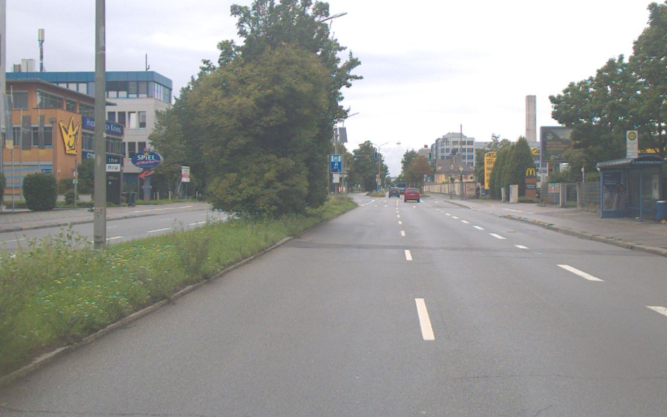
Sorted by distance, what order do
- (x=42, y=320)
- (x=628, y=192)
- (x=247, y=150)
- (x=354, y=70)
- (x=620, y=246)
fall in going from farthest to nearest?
(x=628, y=192) → (x=354, y=70) → (x=247, y=150) → (x=620, y=246) → (x=42, y=320)

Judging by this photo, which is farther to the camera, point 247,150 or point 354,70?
point 354,70

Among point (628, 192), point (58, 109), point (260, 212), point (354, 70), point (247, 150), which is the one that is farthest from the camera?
point (58, 109)

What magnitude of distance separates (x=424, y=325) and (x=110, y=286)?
3621 mm

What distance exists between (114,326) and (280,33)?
64.6 feet

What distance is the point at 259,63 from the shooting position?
28.4 meters

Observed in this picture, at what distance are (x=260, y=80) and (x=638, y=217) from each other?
19.3 metres

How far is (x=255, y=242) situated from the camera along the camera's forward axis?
57.8 feet

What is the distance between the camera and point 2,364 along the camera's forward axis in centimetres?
592

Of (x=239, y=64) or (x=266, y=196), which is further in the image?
(x=239, y=64)

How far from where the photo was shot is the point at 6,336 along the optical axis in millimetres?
5707

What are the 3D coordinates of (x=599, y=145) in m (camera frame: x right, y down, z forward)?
(15.05, -3.40, 44.71)

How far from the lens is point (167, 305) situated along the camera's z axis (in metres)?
10.1

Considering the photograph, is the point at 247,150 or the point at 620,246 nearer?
the point at 620,246

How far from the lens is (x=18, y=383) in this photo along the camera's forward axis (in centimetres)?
610

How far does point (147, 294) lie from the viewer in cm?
953

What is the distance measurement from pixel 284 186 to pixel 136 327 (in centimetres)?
1783

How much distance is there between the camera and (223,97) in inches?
1031

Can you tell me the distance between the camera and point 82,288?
8.97 metres

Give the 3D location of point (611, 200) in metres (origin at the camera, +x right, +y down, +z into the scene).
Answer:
(13.36, -0.38, 37.98)

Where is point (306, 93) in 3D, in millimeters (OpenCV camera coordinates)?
(-859, -3452, 25033)

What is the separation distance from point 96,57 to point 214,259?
12.8 feet

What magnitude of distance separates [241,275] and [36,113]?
60.9m
